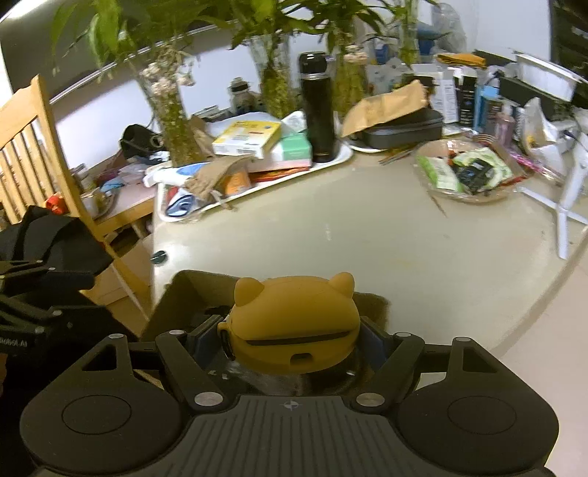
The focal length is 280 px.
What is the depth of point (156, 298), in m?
0.386
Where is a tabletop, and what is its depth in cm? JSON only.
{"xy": [368, 242], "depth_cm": 40.0}
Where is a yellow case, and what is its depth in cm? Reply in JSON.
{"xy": [294, 323], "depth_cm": 10.5}
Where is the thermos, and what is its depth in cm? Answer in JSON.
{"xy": [318, 110], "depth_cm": 49.3}
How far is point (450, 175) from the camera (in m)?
0.432
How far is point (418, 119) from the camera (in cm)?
50.8
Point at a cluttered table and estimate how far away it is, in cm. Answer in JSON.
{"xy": [331, 235], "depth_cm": 42.2}
